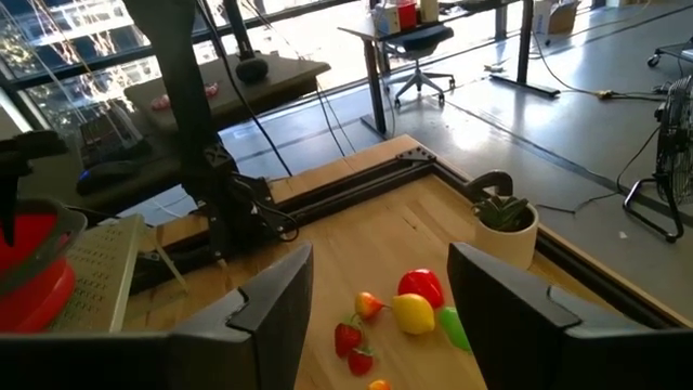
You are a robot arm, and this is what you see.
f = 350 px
<question>Given the point at (593, 22) and the point at (514, 127), return the one farther from the camera.</question>
<answer>Farther: the point at (593, 22)</answer>
<question>What is the direct line distance between the point at (479, 167) and the point at (368, 138)?</question>
<answer>Somewhere around 0.91 meters.</answer>
<question>Is the camera more than 0.42 meters away from the point at (120, 166)?</question>
<answer>yes</answer>
<question>What's the straight distance from the point at (410, 298) over to the point at (593, 22)?</question>
<answer>That's roughly 5.07 meters.</answer>
<question>What's the depth to the point at (368, 138)?</question>
<answer>The depth is 2.74 meters.</answer>
<question>Where along the depth axis is the point at (374, 36), counting from the camera?</question>
<answer>Its depth is about 2.14 meters.</answer>
